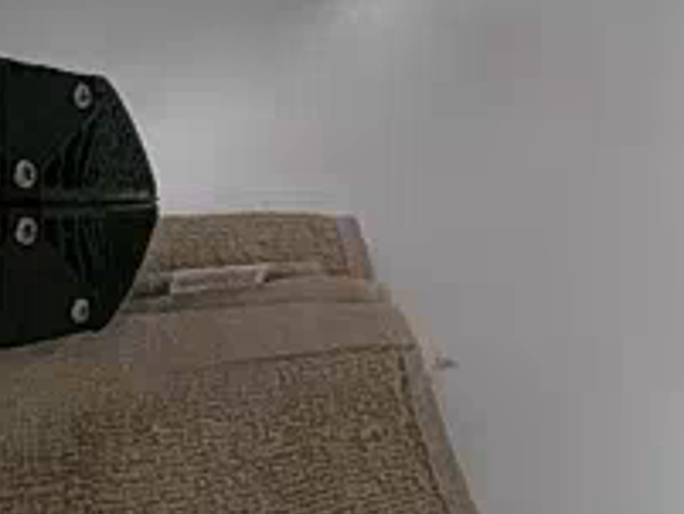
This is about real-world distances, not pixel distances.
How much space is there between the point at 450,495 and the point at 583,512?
0.052 metres

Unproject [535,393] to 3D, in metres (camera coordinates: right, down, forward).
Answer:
(0.070, 0.049, 0.265)

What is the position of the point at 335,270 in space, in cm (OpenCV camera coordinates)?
(-0.2, 0.4, 26.7)

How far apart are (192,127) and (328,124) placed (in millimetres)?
58

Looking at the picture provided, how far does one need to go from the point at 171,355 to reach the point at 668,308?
207 millimetres

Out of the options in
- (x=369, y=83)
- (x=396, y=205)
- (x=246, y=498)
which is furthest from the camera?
(x=369, y=83)

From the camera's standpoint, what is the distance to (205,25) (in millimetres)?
338

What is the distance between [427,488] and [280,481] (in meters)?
0.043

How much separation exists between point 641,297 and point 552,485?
0.103 metres

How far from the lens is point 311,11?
0.367 metres

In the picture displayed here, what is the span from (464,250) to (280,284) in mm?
83

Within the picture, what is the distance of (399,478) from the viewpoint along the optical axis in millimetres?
222

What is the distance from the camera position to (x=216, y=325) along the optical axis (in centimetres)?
23.9

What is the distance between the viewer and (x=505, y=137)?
0.349m

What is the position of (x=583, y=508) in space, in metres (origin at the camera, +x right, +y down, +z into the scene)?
(0.080, 0.082, 0.243)

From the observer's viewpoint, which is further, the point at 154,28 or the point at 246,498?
the point at 154,28

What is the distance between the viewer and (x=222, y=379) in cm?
22.8

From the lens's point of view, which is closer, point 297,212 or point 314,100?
point 297,212

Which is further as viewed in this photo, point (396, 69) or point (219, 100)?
point (396, 69)

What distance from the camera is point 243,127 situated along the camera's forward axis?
0.305 metres

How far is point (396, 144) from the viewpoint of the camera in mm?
325

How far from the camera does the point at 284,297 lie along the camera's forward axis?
25.1 cm

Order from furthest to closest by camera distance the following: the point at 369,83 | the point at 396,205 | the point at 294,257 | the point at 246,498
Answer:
the point at 369,83 > the point at 396,205 > the point at 294,257 > the point at 246,498
